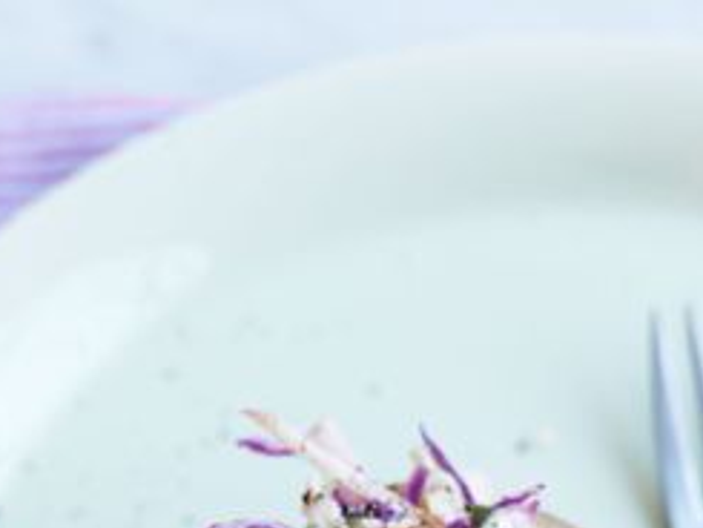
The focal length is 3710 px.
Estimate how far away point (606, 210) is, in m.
0.603
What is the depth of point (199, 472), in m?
0.583
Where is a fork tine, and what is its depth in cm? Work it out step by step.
Location: (672, 443)
Opposite edges: (652, 314), (678, 526)
Span in pixels = √((678 - 652)² + (526 - 314)²) = 214 px
Real span ≈ 3.3 cm
Depth = focal length × real span / span in pixels = 3710 × 3.3 / 214 = 57.2 cm
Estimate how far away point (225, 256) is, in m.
0.599
